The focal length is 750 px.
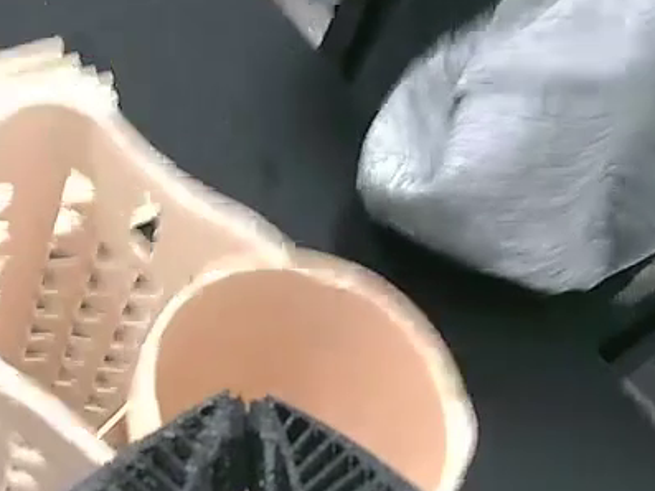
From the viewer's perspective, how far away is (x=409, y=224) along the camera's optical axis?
44.1cm

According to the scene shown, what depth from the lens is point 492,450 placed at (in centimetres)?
40.2

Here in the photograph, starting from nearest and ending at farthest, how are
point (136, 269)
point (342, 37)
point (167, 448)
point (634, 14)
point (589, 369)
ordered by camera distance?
point (167, 448)
point (136, 269)
point (634, 14)
point (589, 369)
point (342, 37)

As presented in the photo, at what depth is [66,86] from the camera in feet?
1.395

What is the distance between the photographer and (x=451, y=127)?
39.7 cm

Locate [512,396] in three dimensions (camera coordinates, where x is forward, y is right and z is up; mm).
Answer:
(434, 107, -87)

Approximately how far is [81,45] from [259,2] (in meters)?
0.159

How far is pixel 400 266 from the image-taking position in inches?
18.05

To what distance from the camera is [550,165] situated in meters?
0.439

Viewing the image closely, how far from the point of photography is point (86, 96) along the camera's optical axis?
42.7cm

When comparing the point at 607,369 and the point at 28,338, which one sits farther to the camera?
the point at 607,369

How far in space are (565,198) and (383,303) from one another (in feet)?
0.957

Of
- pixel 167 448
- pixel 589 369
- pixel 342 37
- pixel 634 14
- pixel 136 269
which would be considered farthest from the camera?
pixel 342 37

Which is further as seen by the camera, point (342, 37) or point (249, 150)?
point (342, 37)

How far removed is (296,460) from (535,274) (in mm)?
395

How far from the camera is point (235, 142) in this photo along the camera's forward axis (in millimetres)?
460

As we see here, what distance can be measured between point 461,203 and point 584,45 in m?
0.101

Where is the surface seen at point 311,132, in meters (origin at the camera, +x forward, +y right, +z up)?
(0.499, -0.011, 0.074)

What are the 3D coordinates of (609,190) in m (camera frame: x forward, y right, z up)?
(0.474, 0.174, 0.034)

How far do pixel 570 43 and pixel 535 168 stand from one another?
7.5 cm

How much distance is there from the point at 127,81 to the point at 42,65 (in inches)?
1.92

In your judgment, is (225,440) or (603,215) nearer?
(225,440)

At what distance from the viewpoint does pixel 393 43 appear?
1.903ft
